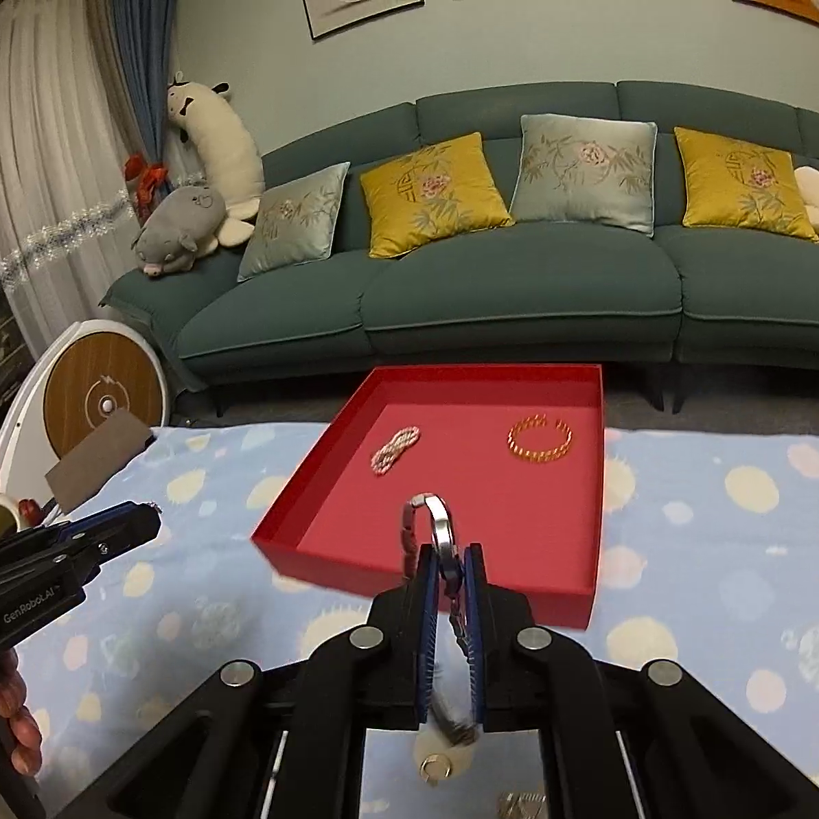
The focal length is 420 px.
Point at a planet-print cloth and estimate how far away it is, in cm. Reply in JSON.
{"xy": [783, 590], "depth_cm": 21.2}
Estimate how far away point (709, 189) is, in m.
0.84
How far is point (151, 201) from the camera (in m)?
1.21
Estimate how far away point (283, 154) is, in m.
1.34
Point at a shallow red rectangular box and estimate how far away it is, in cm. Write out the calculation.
Pixel: (329, 531)
Opposite edges: (295, 471), (601, 498)
Size in the image = √((601 − 295)² + (498 − 471)²) = 307 px
Real size ≈ 25.2 cm
Distance = focal length × real size / size in the image = 420 × 25.2 / 307 = 34.5 cm
